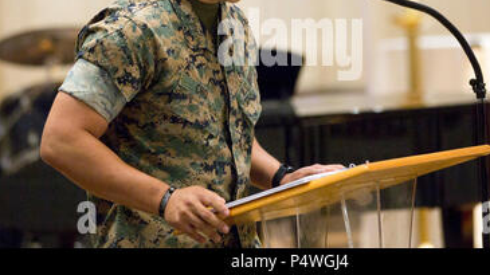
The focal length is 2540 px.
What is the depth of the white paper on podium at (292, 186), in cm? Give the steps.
Edge pixels: (227, 206), (345, 167)
Real size ≈ 19.5 cm
Size in pixels = sqrt((345 - 227)^2 + (206 - 167)^2) = 124 px
Distance from the camera = focal length * real size / size in pixels = 2540 * 19.5 / 124 = 399.4 cm
